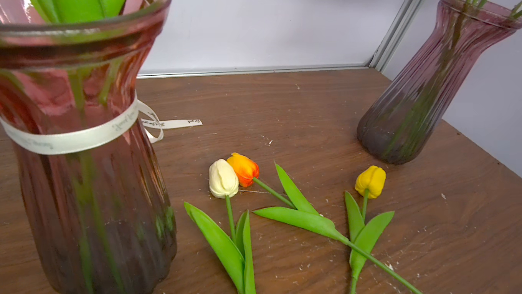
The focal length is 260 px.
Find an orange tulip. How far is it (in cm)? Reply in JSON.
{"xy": [245, 168], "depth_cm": 32.2}
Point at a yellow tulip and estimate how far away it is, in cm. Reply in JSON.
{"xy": [371, 181], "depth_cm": 35.3}
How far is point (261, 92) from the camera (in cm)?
50.7
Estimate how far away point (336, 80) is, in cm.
61.2
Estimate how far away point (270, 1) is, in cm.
49.7
